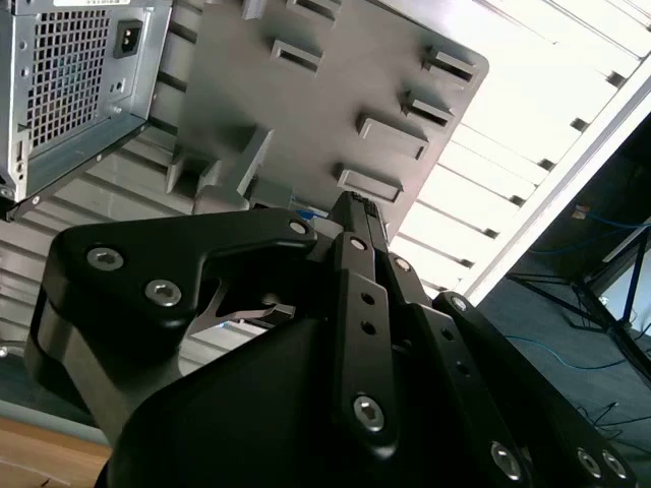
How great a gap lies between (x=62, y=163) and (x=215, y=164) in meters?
0.123

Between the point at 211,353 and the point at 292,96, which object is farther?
the point at 211,353

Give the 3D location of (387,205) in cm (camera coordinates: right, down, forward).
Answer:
(5.7, -3.3, 37.0)

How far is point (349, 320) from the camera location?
84 mm

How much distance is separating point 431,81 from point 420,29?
0.039 metres

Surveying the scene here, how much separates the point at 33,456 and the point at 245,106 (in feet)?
3.045

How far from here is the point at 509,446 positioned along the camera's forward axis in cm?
6.9

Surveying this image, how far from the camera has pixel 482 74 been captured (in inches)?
12.18

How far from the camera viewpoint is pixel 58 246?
0.074 m

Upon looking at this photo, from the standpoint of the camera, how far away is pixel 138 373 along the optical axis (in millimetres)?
71

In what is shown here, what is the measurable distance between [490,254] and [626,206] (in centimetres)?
108.5

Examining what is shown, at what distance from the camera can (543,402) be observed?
8.9 cm

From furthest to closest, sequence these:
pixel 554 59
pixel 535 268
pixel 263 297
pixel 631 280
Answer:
1. pixel 535 268
2. pixel 631 280
3. pixel 554 59
4. pixel 263 297

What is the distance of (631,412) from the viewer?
1.780m

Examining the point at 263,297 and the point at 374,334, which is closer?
the point at 374,334

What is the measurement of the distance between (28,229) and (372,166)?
0.354 metres

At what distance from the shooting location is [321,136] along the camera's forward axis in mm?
340

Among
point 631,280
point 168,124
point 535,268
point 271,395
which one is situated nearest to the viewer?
point 271,395

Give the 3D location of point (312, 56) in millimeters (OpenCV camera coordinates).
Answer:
(-9, -135, 291)

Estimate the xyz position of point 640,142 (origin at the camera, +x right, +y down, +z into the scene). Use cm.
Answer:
(87.8, -27.6, 110.8)

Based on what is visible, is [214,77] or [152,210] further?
[152,210]

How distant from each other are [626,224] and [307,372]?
4.808ft

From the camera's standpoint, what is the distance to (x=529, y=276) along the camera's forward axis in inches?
53.48
